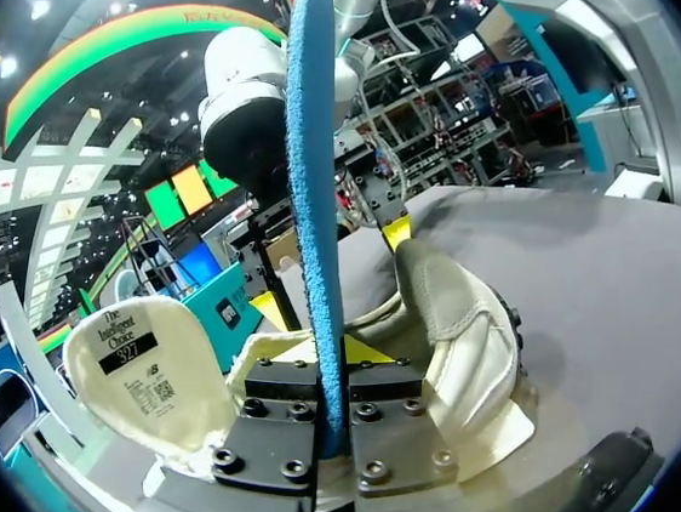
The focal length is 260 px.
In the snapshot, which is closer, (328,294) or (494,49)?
(328,294)

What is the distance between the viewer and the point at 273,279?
183mm

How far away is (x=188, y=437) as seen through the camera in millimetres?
93

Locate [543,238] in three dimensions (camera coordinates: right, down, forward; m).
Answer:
(0.230, -0.017, 0.224)

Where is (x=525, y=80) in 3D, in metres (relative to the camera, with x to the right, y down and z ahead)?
(3.364, -3.127, 2.898)

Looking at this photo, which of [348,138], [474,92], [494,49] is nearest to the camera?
[348,138]

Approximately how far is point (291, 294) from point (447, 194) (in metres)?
0.50

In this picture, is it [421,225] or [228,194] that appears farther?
[228,194]

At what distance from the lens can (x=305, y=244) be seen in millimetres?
69

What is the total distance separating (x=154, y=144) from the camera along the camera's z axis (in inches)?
176.44

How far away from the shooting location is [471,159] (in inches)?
85.63

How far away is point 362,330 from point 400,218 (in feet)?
0.23

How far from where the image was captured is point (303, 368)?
8.5 centimetres

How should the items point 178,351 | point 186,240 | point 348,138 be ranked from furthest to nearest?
point 186,240 > point 348,138 > point 178,351

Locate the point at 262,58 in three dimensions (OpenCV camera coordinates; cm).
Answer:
(-8.0, -19.6, 19.3)

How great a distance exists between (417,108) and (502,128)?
962 millimetres

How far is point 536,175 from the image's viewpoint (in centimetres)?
220.4

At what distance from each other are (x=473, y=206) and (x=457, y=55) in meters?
2.48

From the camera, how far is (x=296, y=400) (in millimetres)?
74

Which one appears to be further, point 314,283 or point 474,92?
point 474,92

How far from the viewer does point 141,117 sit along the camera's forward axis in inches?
142.74

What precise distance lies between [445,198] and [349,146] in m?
0.54

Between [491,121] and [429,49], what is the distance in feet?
3.23
